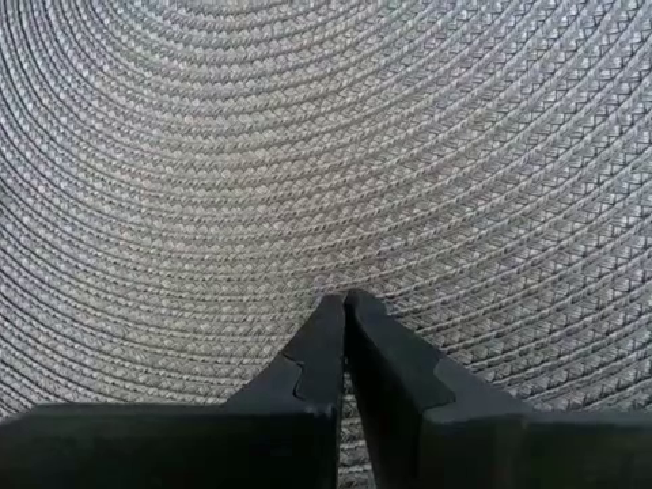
Input: Which one is less deep in the scene, pixel (576, 390) or pixel (112, 150)?
Output: pixel (576, 390)
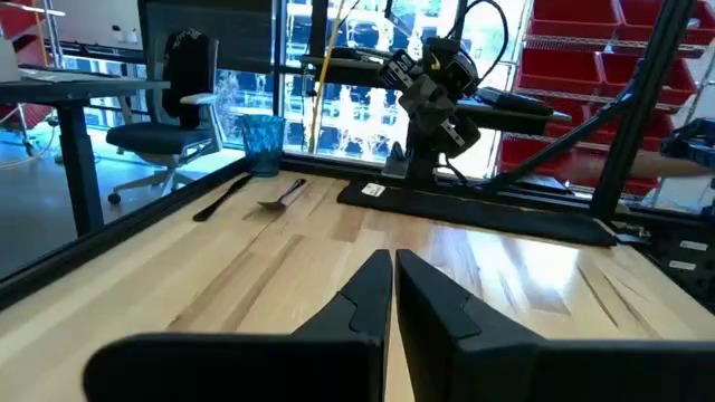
Input: Which one is less deep in the scene, pixel (117, 159) or pixel (135, 50)?
Output: pixel (135, 50)
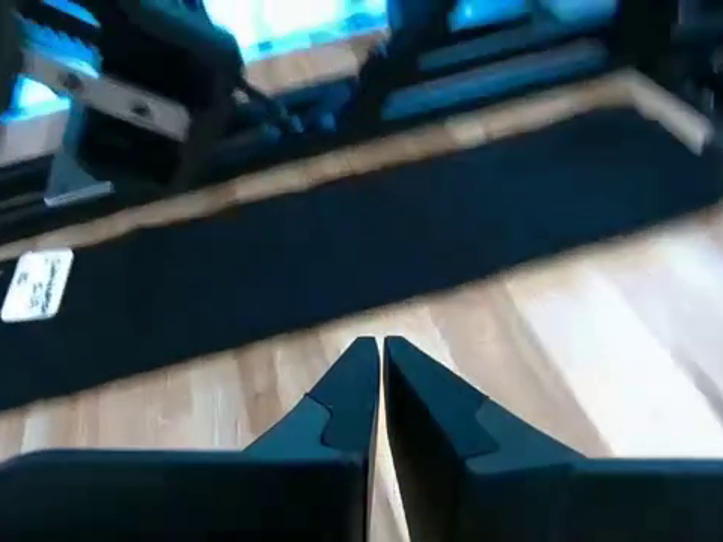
Input: Which one is less deep in the scene, pixel (103, 187) or pixel (689, 250)?
Output: pixel (689, 250)
